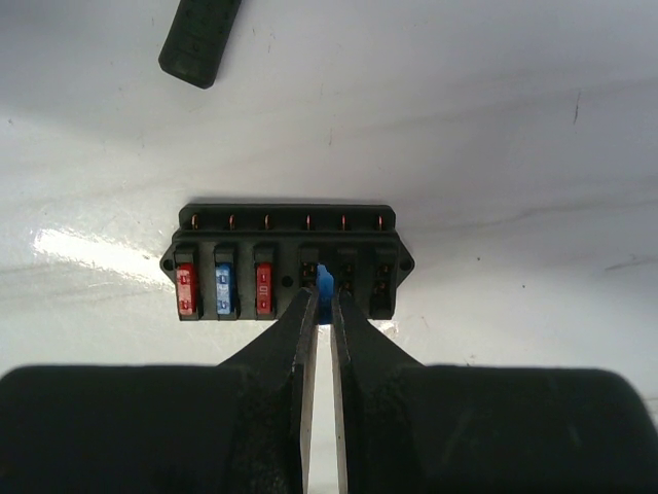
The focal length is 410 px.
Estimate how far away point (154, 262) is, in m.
0.19
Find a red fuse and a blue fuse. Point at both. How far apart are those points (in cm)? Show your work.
Red fuse: pixel (263, 272), depth ≈ 16.2 cm
Blue fuse: pixel (222, 272), depth ≈ 16.1 cm
Difference in the image plane ≈ 1.6 cm
Depth difference = 16.2 − 16.1 = 0.1 cm
Distance = √(difference in the image plane² + depth difference²) = √(1.6² + 0.1²) = 1.6 cm
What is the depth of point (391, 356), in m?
0.08
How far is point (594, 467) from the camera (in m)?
0.03
